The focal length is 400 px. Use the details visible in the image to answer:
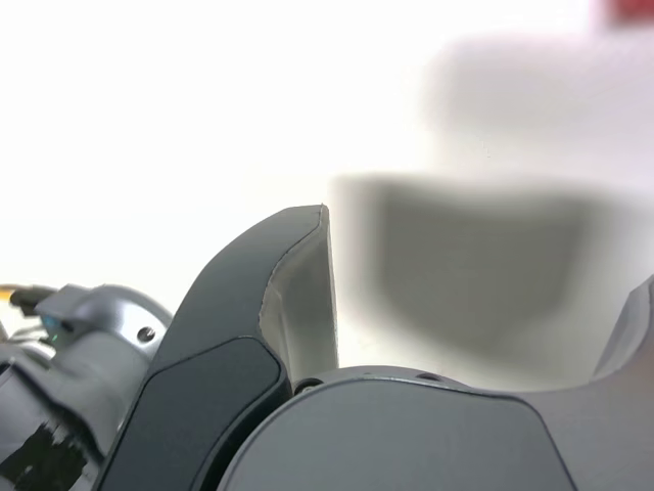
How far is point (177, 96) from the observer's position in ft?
0.660

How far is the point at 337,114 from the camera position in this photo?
0.182m

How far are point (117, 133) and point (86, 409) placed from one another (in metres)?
0.164

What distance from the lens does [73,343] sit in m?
0.275

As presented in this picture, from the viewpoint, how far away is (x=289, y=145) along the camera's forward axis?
7.73 inches

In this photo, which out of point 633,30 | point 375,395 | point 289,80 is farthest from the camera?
point 289,80

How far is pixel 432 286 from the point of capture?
0.694ft

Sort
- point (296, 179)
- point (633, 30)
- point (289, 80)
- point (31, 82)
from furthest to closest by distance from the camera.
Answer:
point (31, 82)
point (296, 179)
point (289, 80)
point (633, 30)

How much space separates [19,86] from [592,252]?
31.5 centimetres

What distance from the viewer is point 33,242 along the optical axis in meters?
0.296

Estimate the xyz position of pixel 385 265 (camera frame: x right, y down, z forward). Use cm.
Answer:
(3.3, 1.0, 21.4)

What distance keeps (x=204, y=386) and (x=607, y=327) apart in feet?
0.667

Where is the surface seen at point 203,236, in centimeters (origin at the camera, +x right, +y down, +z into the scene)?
(-7.3, -0.6, 24.2)

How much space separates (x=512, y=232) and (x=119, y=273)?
255mm

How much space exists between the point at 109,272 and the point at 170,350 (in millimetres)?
245

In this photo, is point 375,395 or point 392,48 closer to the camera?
point 375,395

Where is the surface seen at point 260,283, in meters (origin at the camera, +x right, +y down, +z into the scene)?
(-0.014, 0.008, 0.087)

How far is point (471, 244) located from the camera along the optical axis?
19.3 cm

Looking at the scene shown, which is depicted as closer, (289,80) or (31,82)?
(289,80)

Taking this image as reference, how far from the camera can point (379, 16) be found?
15.8 cm

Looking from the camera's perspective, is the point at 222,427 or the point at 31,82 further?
the point at 31,82

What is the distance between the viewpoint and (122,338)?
277 millimetres

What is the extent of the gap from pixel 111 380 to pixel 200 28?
0.217 meters
